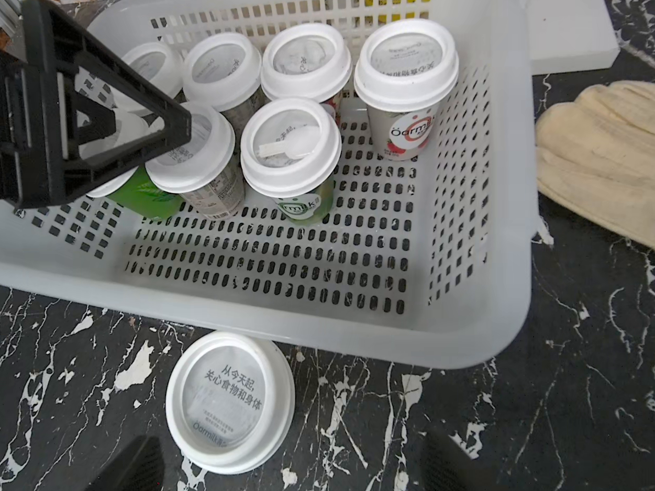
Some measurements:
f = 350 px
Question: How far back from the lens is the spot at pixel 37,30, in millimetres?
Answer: about 126 mm

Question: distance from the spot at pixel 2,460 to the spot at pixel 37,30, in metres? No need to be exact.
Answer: about 0.32 m

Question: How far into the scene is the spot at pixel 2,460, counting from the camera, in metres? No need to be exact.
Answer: about 0.26 m

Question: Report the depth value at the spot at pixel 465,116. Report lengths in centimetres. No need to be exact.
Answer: about 25 cm

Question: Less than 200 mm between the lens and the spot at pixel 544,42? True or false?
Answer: false

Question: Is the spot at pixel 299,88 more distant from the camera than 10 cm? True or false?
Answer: true

